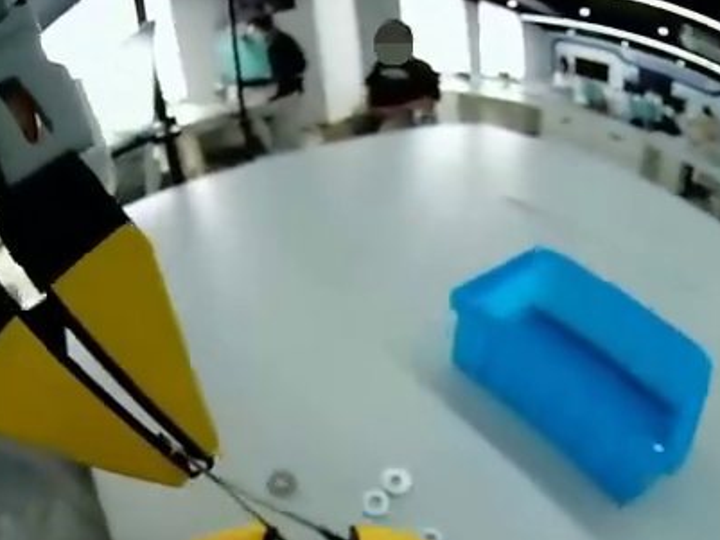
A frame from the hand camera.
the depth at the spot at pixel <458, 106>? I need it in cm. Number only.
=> 279.1
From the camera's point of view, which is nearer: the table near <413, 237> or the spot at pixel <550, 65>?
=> table near <413, 237>
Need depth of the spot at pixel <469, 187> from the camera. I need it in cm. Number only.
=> 56.4
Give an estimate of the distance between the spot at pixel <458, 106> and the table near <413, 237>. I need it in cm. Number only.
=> 280.5
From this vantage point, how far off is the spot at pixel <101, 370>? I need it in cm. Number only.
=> 24.5
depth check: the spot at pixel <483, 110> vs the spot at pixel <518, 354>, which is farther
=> spot at pixel <483, 110>
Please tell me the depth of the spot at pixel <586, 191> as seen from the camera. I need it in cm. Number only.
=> 60.4
